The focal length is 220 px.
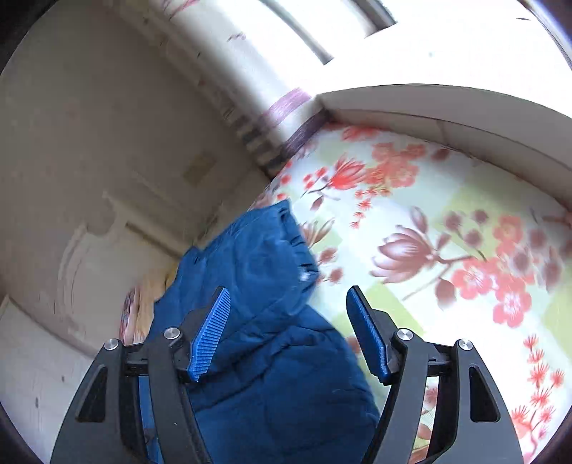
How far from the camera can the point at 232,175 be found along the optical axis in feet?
3.340

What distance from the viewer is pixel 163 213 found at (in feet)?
3.252

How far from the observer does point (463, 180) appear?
13.8 cm

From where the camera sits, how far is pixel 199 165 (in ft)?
3.107

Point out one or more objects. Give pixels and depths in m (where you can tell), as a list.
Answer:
- floral sheet (447, 250): 0.128 m
- pale ledge (464, 114)
- gathered cuff (297, 236)
- jacket (257, 285)

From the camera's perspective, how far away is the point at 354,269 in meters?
0.180

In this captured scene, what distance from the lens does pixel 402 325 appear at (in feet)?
0.415

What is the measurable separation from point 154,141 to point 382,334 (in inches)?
43.00

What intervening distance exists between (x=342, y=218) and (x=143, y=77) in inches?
42.06

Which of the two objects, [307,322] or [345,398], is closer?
[345,398]

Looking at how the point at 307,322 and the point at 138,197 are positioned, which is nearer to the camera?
the point at 307,322

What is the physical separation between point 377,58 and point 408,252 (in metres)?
0.309

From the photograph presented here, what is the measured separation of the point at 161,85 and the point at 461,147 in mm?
1077

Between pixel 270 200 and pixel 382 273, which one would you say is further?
pixel 270 200

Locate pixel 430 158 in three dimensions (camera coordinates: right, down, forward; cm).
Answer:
(14.1, -7.7, 17.4)

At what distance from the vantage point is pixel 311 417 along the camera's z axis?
106 millimetres

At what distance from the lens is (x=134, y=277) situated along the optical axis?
3.517ft

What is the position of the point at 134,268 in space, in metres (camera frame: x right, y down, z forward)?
(-0.880, 0.190, 1.047)
